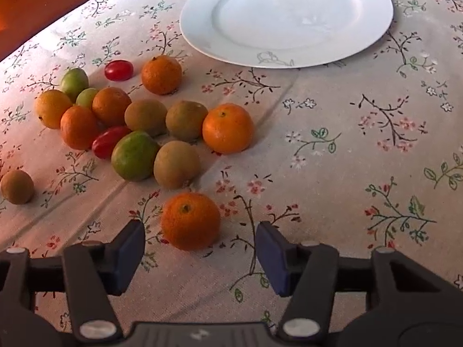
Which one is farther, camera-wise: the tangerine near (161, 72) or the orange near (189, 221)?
tangerine
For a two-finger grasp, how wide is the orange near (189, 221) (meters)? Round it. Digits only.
0.03
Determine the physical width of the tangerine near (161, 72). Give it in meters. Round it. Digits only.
0.03
